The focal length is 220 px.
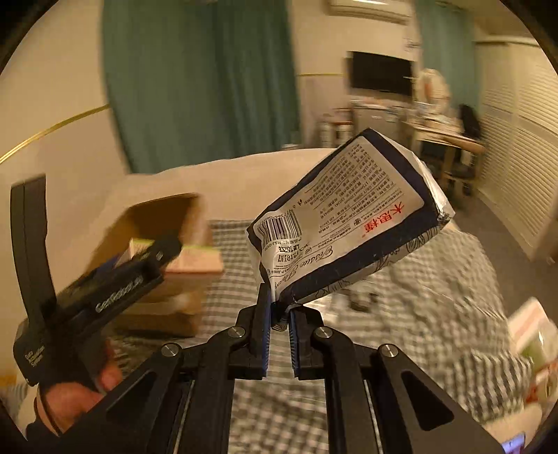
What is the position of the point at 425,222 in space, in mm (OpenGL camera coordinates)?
(59, 4, -72)

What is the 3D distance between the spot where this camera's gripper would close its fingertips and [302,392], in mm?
234

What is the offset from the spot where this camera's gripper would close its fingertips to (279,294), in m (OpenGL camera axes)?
(-0.001, 0.007, 0.027)

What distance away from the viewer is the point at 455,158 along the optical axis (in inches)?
63.63

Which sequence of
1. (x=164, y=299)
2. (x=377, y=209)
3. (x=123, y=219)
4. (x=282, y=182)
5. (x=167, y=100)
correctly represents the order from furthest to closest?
1. (x=167, y=100)
2. (x=282, y=182)
3. (x=123, y=219)
4. (x=164, y=299)
5. (x=377, y=209)

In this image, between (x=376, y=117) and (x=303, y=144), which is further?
(x=303, y=144)

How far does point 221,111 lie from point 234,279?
2521 mm

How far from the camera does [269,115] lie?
7.339 ft

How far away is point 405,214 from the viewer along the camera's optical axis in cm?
7.9

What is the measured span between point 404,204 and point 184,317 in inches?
13.30

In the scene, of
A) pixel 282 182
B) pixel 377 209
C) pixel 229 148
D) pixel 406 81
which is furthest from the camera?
pixel 229 148

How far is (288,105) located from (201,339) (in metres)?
2.44

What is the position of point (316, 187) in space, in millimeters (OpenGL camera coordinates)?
(22, 27, -120)

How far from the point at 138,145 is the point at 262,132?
1.62 m

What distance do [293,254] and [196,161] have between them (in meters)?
2.01

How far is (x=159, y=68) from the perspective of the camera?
1.09 meters

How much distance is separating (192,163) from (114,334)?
5.661 ft

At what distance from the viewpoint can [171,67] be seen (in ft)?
4.00

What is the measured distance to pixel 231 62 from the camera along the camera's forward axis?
1.86m

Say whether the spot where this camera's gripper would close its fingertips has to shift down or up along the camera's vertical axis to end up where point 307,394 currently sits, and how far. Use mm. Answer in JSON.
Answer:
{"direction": "down", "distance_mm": 198}

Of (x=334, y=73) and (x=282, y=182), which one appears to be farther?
(x=334, y=73)

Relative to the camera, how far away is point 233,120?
2.31 m

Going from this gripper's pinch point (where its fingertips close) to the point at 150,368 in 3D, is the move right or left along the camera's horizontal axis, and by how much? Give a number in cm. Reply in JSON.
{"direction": "left", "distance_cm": 4.2}

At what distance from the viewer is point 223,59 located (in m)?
1.83

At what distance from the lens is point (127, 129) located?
94.5 cm

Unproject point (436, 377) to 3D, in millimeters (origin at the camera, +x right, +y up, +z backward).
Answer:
(253, -230, -214)

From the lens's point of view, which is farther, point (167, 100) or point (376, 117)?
point (376, 117)
